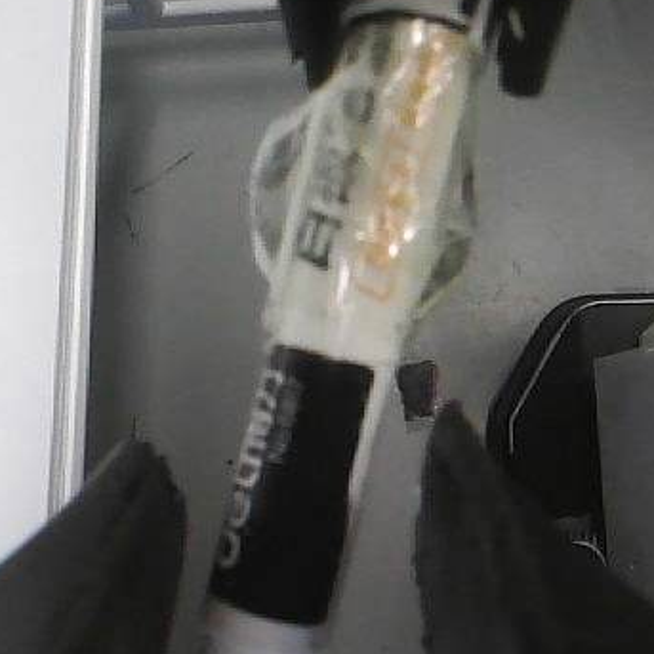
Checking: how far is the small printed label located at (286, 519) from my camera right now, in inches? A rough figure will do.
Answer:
4 in.
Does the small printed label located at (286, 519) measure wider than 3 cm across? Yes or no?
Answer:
No.
